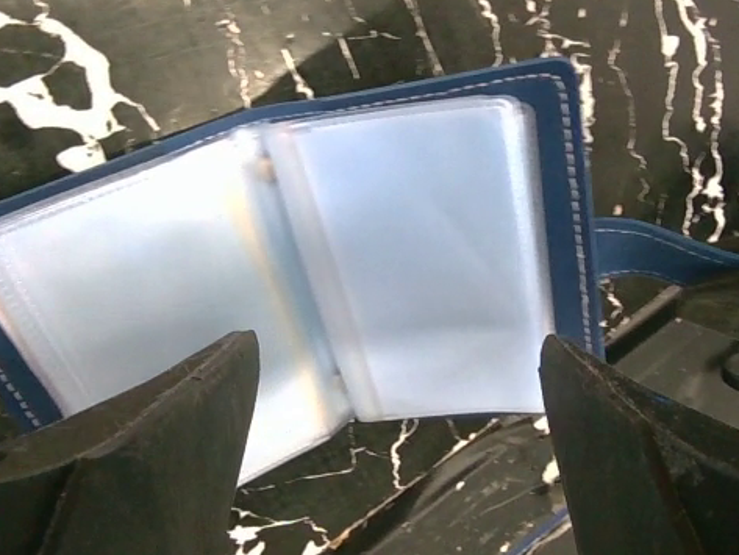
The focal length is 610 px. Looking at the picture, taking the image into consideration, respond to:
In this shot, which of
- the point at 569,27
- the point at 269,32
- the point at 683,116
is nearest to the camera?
the point at 269,32

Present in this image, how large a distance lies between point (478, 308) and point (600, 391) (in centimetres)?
5.5

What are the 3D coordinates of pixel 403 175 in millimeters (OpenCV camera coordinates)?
(8, -24, 143)

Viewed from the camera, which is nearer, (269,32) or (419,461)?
(269,32)

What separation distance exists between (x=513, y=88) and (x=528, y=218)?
0.098 ft

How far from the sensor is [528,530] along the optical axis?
0.280m

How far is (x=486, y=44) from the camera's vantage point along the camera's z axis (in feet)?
0.576

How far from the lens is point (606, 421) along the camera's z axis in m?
0.100

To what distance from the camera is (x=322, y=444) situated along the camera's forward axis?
0.676 ft

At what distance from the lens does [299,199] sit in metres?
0.155

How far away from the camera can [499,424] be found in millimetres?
245

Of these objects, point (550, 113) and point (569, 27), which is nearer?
point (550, 113)

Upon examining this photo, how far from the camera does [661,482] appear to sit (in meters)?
0.079

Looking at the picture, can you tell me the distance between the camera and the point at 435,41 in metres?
0.169

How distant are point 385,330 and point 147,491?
90 mm

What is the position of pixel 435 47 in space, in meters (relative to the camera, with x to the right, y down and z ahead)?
(0.018, -0.064, 0.169)

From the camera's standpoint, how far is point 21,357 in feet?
0.482

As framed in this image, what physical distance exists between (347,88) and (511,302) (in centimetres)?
7.1

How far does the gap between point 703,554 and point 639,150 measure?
0.592ft

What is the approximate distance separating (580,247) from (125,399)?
0.104m

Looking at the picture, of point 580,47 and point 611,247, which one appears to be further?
point 580,47

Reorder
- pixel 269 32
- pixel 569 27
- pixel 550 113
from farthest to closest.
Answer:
pixel 569 27 > pixel 269 32 > pixel 550 113

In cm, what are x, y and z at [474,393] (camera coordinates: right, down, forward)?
(3.0, 3.3, 17.4)
